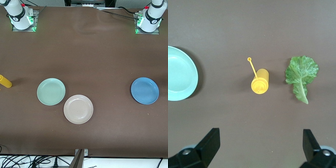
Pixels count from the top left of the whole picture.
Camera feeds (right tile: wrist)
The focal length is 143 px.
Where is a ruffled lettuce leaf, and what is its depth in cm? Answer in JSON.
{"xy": [301, 76], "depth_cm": 50.4}
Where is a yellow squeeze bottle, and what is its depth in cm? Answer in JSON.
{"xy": [259, 81], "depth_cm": 37.6}
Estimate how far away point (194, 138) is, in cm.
59.2
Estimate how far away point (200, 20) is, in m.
0.476
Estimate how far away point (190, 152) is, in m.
0.106
